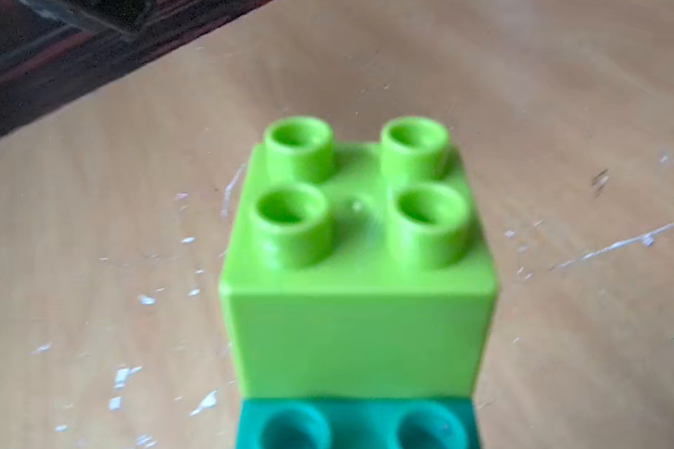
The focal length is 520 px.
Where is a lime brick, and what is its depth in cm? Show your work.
Location: (360, 270)
Edges: (226, 258), (491, 258)
Size in pixels = 491 - 226 = 265 px
Real size ≈ 3.3 cm
Distance = focal length * real size / size in pixels = 520 * 3.3 / 265 = 6.5 cm
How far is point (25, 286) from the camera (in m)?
0.35
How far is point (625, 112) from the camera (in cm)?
29.4
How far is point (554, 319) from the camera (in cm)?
22.6
